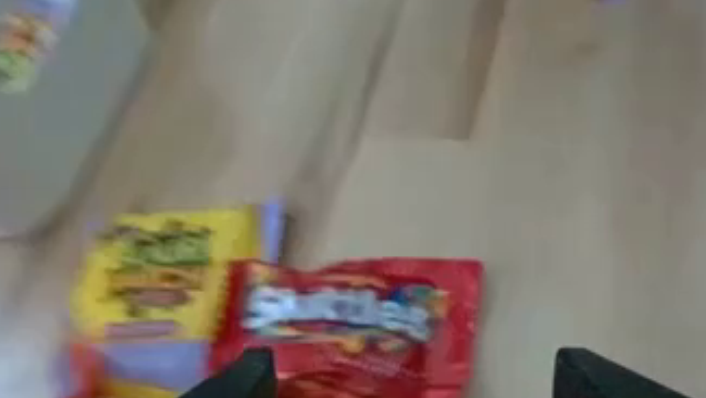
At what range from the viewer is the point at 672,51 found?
0.803ft

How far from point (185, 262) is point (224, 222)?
20 mm

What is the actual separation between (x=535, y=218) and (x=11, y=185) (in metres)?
0.194

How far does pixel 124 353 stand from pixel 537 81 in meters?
0.169

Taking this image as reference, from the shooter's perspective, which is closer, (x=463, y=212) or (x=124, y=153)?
(x=463, y=212)

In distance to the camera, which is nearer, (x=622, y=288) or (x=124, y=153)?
(x=622, y=288)

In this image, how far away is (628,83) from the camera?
0.795 feet

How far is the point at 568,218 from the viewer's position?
8.72 inches

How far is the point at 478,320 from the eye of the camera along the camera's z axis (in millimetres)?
212

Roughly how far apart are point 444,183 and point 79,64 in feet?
0.517

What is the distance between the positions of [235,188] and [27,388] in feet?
0.345

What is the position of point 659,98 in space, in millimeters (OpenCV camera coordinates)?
(101, -33, 235)

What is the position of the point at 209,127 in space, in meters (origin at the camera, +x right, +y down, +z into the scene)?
(-0.059, -0.029, 0.295)

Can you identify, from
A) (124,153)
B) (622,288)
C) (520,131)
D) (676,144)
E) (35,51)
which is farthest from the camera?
(124,153)

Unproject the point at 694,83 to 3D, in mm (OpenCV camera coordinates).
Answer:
(113, -38, 235)

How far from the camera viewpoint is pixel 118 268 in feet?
0.807

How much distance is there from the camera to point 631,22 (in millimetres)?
257

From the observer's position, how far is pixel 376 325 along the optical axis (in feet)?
0.680

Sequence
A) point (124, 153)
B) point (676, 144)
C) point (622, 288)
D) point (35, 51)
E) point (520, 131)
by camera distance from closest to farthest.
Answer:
point (622, 288), point (676, 144), point (520, 131), point (35, 51), point (124, 153)

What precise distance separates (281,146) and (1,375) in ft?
0.444

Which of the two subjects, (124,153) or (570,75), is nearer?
(570,75)

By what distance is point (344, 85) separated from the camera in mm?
283

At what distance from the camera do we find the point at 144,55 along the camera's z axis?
1.078ft
